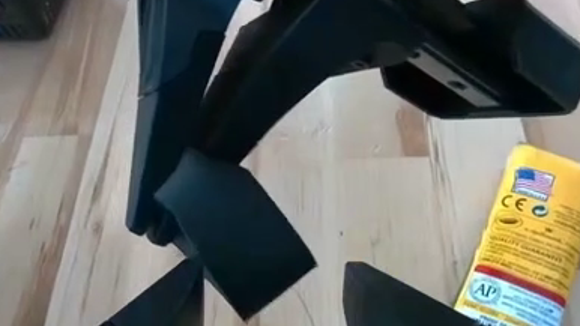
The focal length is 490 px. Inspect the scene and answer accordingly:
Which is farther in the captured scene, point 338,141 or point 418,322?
point 338,141

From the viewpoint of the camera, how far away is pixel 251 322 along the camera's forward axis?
202 millimetres

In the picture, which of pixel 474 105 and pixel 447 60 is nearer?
pixel 447 60

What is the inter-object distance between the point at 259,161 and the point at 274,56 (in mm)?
134

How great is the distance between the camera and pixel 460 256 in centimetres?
21.4

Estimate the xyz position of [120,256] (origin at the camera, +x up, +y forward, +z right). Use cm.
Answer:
(-4.4, 22.2, -8.1)

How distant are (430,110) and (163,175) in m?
0.108

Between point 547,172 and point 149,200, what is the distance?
0.171 m

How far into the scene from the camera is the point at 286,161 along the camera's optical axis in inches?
9.71

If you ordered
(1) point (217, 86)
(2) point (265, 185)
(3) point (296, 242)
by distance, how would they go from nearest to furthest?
(3) point (296, 242), (1) point (217, 86), (2) point (265, 185)

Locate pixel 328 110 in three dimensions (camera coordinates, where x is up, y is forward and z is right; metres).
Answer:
(0.027, 0.263, 0.019)

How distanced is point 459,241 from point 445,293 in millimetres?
25

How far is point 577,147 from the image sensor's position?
0.241 meters

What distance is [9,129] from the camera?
0.271 meters

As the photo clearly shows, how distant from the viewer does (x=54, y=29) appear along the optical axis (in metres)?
0.318

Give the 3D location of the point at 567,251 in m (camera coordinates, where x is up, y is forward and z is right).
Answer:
(-0.034, 0.195, 0.103)

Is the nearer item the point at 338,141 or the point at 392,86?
the point at 392,86

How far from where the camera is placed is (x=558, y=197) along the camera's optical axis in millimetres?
206

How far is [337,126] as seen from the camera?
257 millimetres

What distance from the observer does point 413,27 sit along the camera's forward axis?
12.0 centimetres

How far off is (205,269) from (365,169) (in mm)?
153

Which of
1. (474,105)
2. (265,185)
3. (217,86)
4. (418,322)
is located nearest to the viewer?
(418,322)
